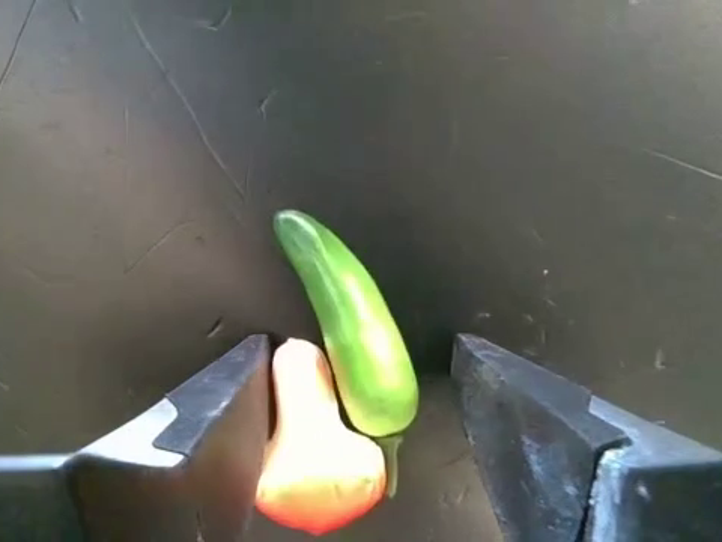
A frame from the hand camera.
The real-world distance between the point at (122, 261) and the green chili pepper near (346, 319) is approximately 6 centimetres.
From the lens, the green chili pepper near (346, 319) is about 11 centimetres away.
When the point at (424, 68) and the point at (242, 479) are compared by camera distance, the farther is the point at (424, 68).
The camera's distance to the point at (701, 389) comes out to 12 centimetres.
In camera coordinates, the point at (197, 42) has a depth of 11 centimetres.
In this image, the depth of the point at (464, 155) is roughly 12 centimetres.
A straight line from the point at (343, 518) to the point at (701, 389) would be 9 centimetres long.
